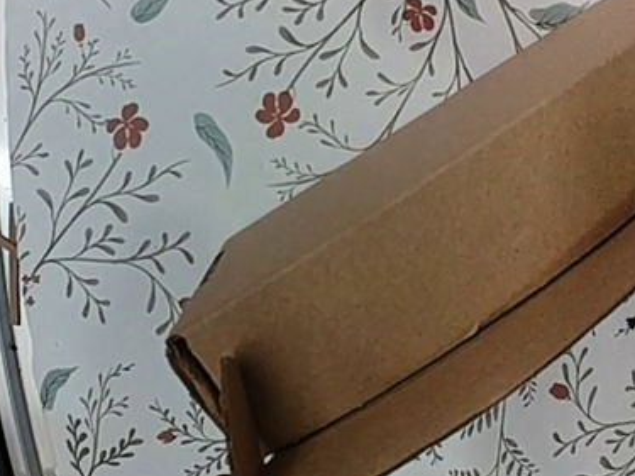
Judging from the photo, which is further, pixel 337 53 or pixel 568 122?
pixel 337 53

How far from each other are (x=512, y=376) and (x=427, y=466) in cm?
17.9

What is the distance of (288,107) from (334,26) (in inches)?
1.55

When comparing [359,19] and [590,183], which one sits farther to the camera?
[359,19]

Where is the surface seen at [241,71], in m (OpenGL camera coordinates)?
(-0.031, 0.068, -0.229)

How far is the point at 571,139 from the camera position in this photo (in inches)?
3.99

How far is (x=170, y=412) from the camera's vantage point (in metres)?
0.240

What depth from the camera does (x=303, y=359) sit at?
102 mm

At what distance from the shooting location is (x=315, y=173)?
0.233 meters

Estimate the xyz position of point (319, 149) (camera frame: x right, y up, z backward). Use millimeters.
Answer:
(1, 36, -233)

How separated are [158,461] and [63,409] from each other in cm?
4.9

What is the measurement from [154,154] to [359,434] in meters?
0.168

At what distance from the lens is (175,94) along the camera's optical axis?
229mm

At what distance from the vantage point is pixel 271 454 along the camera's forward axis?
0.104 m

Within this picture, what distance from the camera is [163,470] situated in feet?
0.794

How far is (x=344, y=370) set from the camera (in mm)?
102

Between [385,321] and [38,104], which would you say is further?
[38,104]

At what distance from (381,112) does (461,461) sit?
159 millimetres

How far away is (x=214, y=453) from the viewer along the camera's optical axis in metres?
0.242

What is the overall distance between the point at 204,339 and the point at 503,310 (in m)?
0.055

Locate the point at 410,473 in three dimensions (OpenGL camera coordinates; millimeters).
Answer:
(43, -106, -245)
